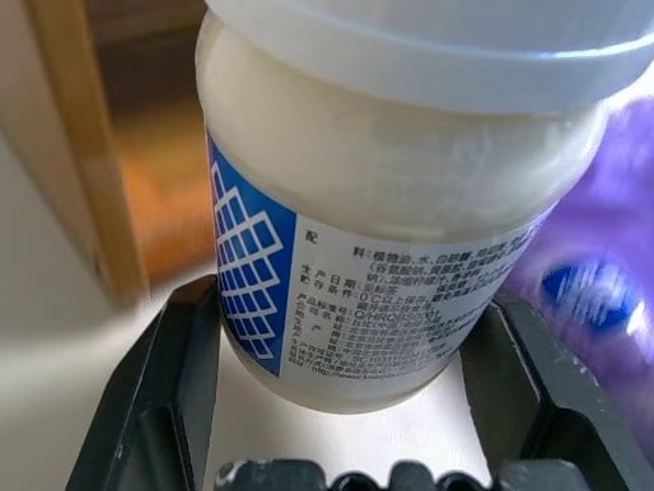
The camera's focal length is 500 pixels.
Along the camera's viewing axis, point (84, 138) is 117 mm out.
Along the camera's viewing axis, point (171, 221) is 149 mm out.
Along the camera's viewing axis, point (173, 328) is 83 mm out.
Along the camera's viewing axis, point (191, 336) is 82 mm out.
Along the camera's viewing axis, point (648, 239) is 133 mm out.
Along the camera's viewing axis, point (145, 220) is 143 mm out.
